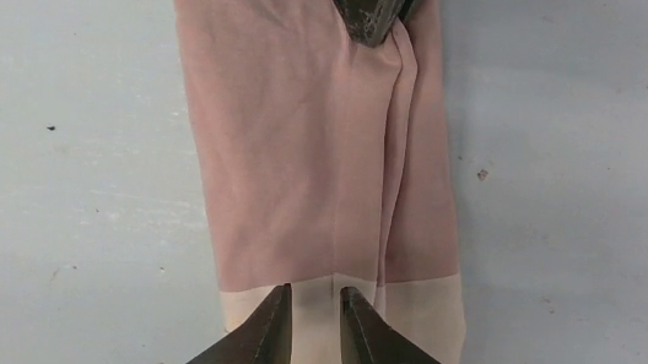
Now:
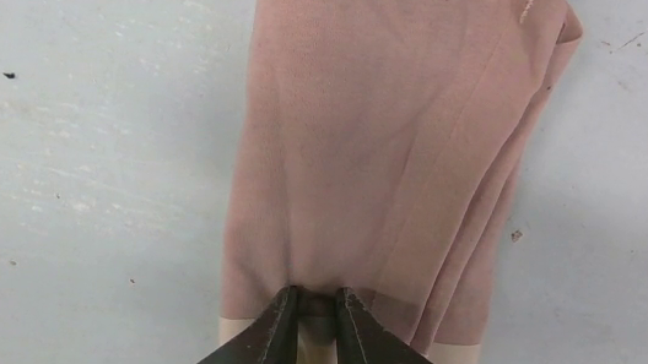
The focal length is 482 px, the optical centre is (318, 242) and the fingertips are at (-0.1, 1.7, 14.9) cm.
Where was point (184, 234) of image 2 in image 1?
[193, 224]
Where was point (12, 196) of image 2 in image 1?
[66, 216]
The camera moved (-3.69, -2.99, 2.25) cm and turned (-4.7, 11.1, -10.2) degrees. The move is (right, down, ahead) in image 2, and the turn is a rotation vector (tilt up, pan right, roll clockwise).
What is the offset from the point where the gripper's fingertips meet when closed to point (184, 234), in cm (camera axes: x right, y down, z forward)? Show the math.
Same point in image 1: (193, 224)
Lens distortion: small
Corrected for the turn = (193, 224) rotated by (4.7, -11.1, 10.2) degrees = (95, 149)
Parallax in x = 95 − 184 = -89 px
Pixels from centre = 95 − 318 = -223 px
Depth = (focal length × move right − pixels from centre × move ahead) ÷ parallax = (482 × (-3.69) − (-223) × 2.25) ÷ (-89) = (-1778.58 − (-501.75)) ÷ (-89) = -1276.83 ÷ (-89) = 14.3 cm
Right of the camera = (x − centre x) × depth ÷ focal length = (184 − 318) × 14.3 ÷ 482 = -4.0 cm
Down from the camera = (y − centre y) × depth ÷ focal length = (234 − 242) × 14.3 ÷ 482 = -0.2 cm
From the fingertips = (right, down, depth) − fingertips = (-4.0, -0.2, 14.3) − (-0.1, 1.7, 14.9) = (-3.9, -1.9, -0.6) cm
Between the fingers? maybe
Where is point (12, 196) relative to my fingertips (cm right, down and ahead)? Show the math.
Same point in image 1: (66, 216)
Lens distortion: small
Corrected for the turn = (66, 216) rotated by (4.7, -11.1, 10.2) degrees = (-58, 110)
Parallax in y = 110 − 196 = -86 px
Pixels from centre = 110 − 242 = -132 px
Depth = (focal length × move down − pixels from centre × move ahead) ÷ parallax = (482 × (-2.99) − (-132) × 2.25) ÷ (-86) = (-1441.18 − (-297)) ÷ (-86) = -1144.18 ÷ (-86) = 13.3 cm
Right of the camera ≈ -8.6 cm
Down from the camera ≈ -1.3 cm
From the fingertips = (right, down, depth) − fingertips = (-8.6, -1.3, 13.3) − (-0.1, 1.7, 14.9) = (-8.5, -3.0, -1.6) cm
Between the fingers? no
